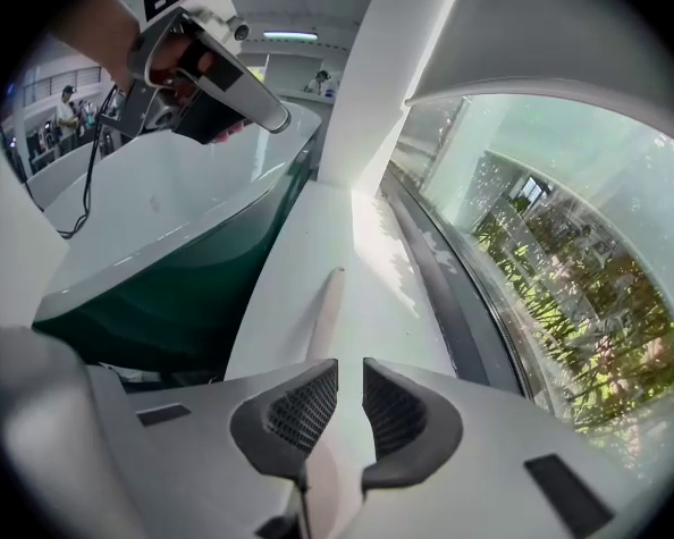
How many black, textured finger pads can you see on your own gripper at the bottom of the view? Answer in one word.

Two

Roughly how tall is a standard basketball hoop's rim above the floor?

About 3 metres (10 feet)

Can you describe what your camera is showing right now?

My open gripper is over a narrow white ledge beside a window with plants outside, while a hand holds another gripper-like device near a glossy white and green surface.

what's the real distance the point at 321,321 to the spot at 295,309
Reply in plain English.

About 3.7 cm, straight-line.

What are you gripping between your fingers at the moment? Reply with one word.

Nothing

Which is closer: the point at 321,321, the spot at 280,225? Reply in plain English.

The point at 321,321, it seems.

